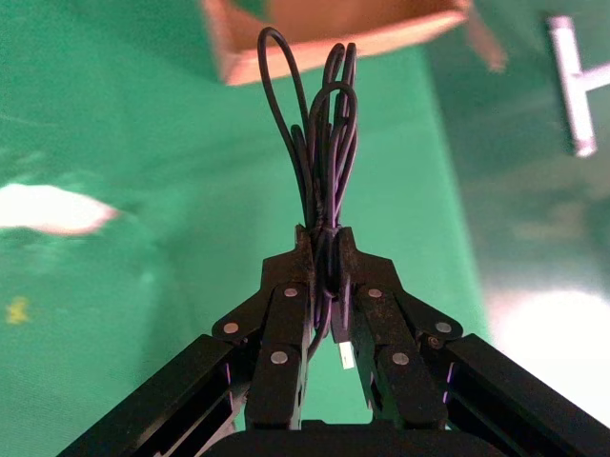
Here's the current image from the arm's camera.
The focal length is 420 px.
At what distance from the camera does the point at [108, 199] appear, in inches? about 10.5 in
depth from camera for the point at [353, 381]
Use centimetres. about 33.4 cm
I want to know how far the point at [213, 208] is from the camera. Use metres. about 0.292 m
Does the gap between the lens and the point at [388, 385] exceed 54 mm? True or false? true
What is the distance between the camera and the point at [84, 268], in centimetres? about 26.2 cm
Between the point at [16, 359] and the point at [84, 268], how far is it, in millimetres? about 66 mm
